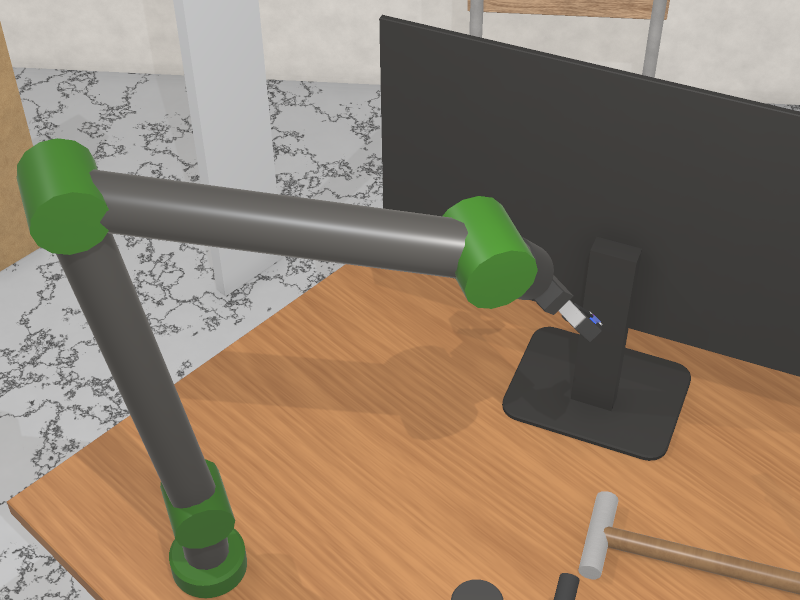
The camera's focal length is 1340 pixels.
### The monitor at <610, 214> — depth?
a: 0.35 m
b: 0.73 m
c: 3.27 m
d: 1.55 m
d

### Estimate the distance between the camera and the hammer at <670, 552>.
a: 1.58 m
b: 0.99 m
a

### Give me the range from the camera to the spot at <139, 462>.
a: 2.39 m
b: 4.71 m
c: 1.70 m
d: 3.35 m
c

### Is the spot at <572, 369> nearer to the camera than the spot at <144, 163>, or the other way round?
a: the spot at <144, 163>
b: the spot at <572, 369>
b

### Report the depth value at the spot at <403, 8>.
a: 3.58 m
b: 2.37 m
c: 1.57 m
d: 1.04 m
a

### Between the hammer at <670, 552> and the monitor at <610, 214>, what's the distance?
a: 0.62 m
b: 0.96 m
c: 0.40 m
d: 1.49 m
c

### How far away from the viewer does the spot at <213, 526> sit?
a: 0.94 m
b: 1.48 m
b

